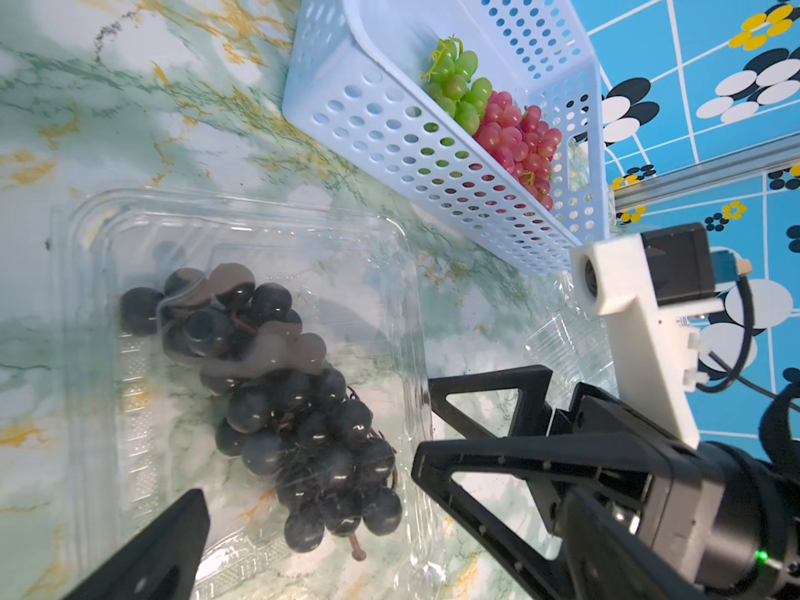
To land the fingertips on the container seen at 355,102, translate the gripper one centimetre left, nine centimetres up and fifteen centimetres forward.
